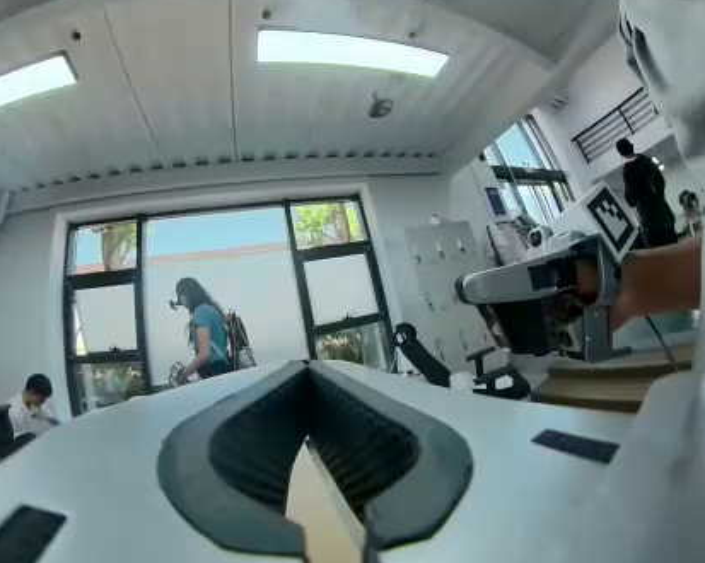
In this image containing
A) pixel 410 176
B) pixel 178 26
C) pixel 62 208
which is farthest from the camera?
pixel 410 176

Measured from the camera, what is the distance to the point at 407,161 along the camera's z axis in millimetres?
3170

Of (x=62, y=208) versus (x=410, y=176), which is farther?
(x=410, y=176)

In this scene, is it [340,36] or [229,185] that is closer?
[340,36]

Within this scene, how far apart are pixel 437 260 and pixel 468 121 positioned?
1.704 m

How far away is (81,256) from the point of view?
6.408 feet

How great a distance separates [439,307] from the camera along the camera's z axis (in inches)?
97.43

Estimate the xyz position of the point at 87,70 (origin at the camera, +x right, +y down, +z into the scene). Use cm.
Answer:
(-164.4, -130.6, 74.7)

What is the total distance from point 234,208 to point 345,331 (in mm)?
1929

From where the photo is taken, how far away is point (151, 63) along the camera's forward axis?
37.48 inches

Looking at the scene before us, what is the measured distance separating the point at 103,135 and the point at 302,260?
236.1cm

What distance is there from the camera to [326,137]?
7.730ft

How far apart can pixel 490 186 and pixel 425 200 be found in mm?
1434

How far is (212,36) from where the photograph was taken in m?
0.967

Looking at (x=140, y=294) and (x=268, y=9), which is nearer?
(x=268, y=9)

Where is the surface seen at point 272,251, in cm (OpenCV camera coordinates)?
(-90.6, -32.9, 281.6)

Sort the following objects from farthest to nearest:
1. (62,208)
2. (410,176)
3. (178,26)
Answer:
(410,176) > (62,208) > (178,26)

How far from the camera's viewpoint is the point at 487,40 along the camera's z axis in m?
1.307

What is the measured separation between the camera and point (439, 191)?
11.090 ft

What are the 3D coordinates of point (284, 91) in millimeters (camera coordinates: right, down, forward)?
(-482, -1473, 1610)

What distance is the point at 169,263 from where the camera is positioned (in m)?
2.388

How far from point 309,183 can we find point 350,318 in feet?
5.263

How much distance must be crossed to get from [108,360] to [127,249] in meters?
1.254
